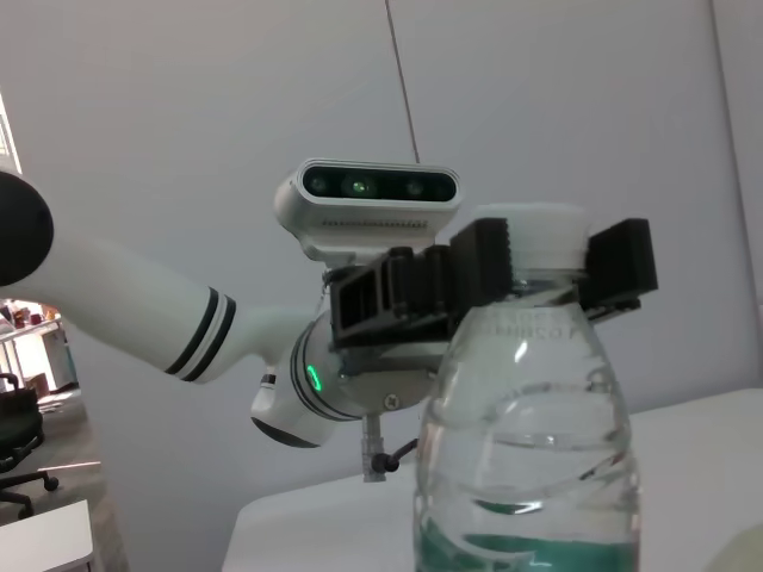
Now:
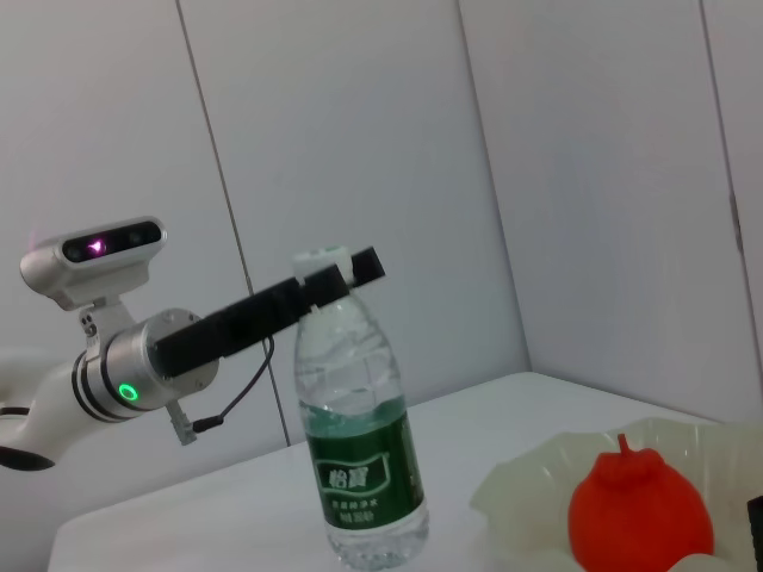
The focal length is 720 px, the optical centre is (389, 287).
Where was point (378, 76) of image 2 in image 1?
[599, 31]
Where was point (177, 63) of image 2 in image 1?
[374, 27]
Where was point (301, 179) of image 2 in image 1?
[501, 152]
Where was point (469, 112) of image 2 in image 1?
[710, 70]
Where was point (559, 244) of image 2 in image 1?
out of view
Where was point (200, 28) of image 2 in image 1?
out of view
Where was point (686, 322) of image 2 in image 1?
out of view
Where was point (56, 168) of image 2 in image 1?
[252, 143]
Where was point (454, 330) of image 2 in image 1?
[675, 330]
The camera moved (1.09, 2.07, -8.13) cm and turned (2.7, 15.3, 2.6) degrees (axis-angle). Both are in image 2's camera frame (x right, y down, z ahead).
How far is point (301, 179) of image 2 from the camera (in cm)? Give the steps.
In image 1: (501, 152)
Lens distortion: small
Without the rotation = (501, 152) rotated by (-2.7, -15.3, -2.6) degrees = (302, 187)
Shift in y = 187 - 179 = 8 px, too small to triangulate
Depth ≈ 86.0 cm
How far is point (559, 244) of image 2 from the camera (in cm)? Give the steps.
In image 1: out of view, so can't triangulate
Depth ≈ 82.5 cm
